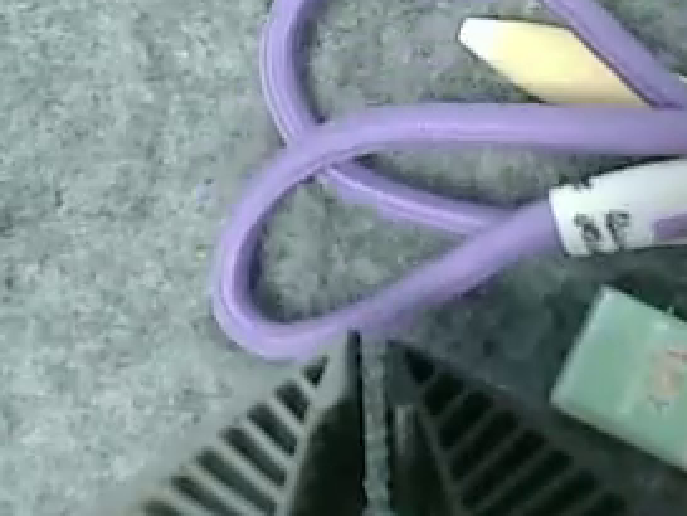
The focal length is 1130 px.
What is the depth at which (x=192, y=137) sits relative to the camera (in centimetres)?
17.0

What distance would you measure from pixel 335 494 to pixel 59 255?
70mm

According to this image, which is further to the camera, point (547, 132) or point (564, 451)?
point (547, 132)

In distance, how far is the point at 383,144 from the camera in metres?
0.159

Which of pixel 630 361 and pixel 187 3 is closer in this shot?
pixel 630 361

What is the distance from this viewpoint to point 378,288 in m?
0.161

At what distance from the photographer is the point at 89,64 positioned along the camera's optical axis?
0.175m

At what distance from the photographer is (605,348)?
14.2 centimetres

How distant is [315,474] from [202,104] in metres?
0.079

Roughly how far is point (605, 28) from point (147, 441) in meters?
0.086

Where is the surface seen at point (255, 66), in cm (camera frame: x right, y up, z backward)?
(-1.3, 2.9, -17.2)

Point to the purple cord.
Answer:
[386,119]

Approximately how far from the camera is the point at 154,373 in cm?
16.3

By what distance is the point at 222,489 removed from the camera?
10.3 cm

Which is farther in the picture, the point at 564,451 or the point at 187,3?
the point at 187,3

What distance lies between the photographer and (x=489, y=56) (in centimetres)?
16.2

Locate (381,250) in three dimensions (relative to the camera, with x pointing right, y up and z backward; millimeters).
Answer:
(5, 1, -163)

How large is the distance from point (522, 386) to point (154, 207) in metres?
0.059
